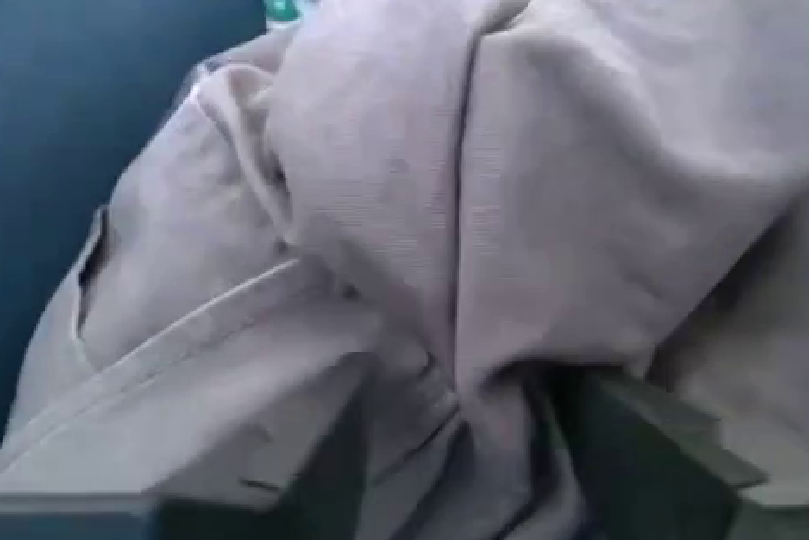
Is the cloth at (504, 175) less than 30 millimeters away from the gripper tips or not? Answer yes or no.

no

